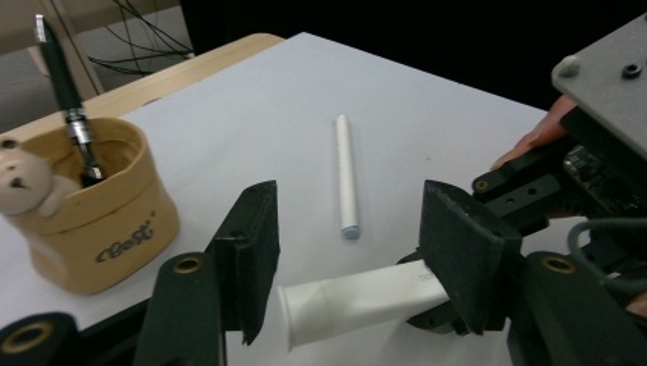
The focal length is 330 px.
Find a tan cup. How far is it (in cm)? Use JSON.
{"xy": [92, 218], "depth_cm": 17.0}
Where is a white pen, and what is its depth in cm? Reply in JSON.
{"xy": [347, 174], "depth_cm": 27.2}
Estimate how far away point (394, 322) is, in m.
0.198
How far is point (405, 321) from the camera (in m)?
0.199
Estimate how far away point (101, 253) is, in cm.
18.4
